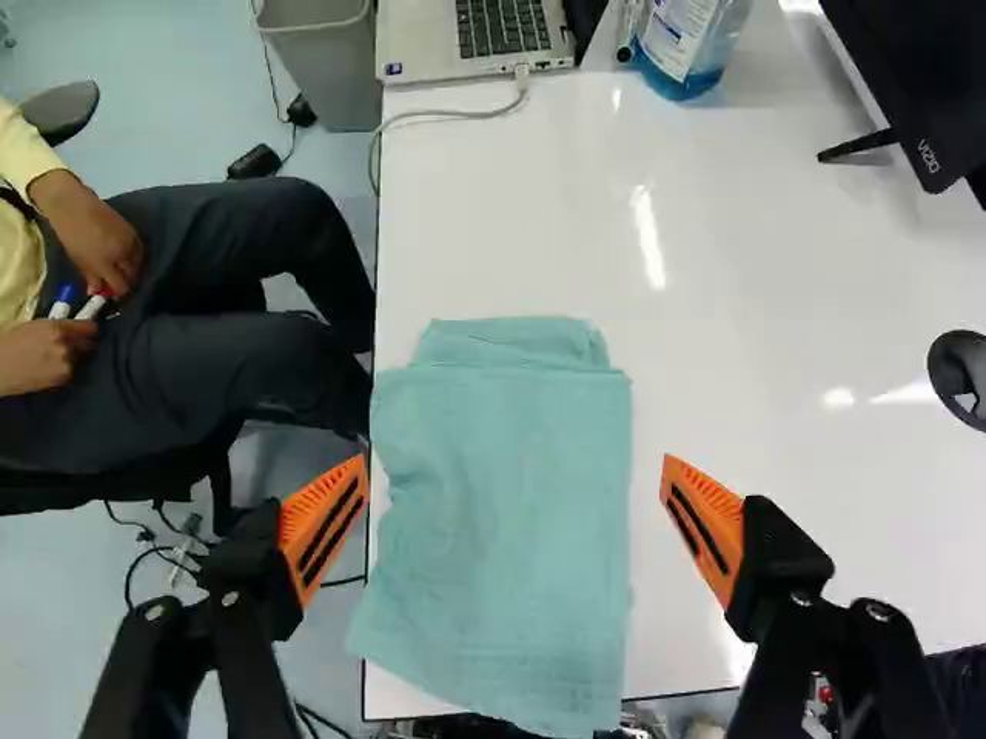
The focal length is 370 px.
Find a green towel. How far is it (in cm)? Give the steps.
Location: (516, 493)
Endpoints: (481, 713), (514, 317)
Apparent size = √((514 − 481)² + (713 − 317)²) = 397 px
Physical size ≈ 27.2 cm
Distance from the camera = focal length × physical size ÷ apparent size = 370 × 27.2 ÷ 397 = 25.4 cm
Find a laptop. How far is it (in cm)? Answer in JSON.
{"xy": [493, 34], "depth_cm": 41.5}
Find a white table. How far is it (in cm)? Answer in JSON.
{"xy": [771, 370], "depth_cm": 30.0}
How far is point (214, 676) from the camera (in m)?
0.90
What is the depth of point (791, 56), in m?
0.41
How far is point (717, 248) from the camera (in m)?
0.34
